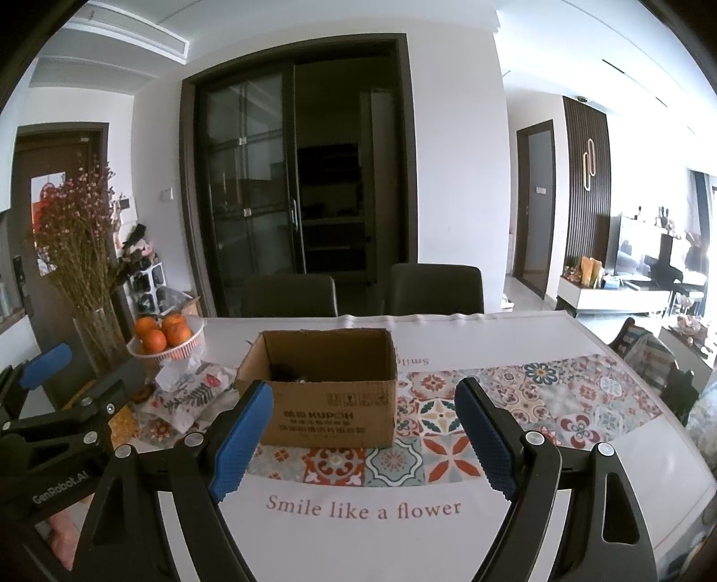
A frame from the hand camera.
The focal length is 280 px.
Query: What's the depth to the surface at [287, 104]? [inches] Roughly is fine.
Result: 54
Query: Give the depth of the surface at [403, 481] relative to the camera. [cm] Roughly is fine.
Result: 35
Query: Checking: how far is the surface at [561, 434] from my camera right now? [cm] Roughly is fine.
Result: 37
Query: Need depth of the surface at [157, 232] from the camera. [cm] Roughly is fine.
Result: 162
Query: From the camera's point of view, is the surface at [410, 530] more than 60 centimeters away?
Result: no
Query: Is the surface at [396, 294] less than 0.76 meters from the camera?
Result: no
